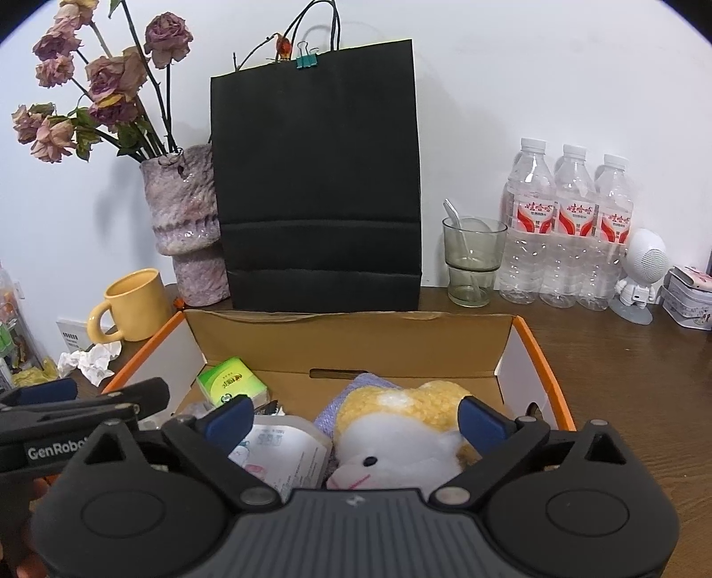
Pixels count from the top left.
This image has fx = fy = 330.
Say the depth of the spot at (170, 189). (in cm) 37.2 cm.
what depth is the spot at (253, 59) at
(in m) The depth is 0.337 m.
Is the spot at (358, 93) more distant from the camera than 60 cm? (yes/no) no
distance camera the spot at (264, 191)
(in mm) That's 364 mm.
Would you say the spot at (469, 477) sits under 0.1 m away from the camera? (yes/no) yes
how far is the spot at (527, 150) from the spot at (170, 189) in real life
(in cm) Looks like 47.1 cm.
